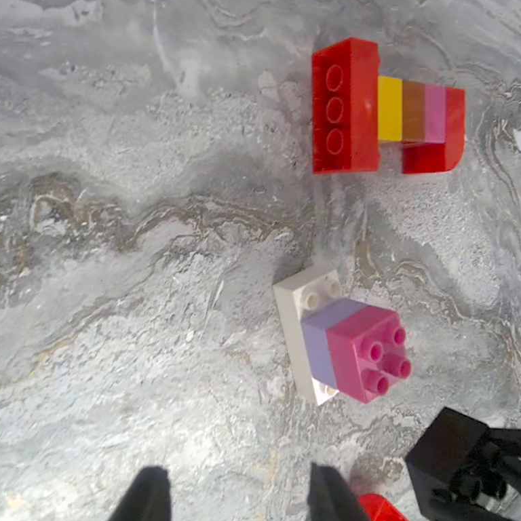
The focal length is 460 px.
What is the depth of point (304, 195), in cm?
25.8
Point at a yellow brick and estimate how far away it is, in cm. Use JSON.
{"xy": [389, 86], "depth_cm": 24.4}
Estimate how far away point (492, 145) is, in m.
0.350
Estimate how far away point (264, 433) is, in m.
0.253
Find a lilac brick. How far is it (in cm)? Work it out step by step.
Pixel: (340, 310)
Edges: (312, 375), (338, 299)
Apparent span = sqrt((338 - 312)^2 + (375 - 299)^2) = 80 px
True span ≈ 4.0 cm
Depth = focal length * true span / apparent span = 460 * 4.0 / 80 = 23.0 cm
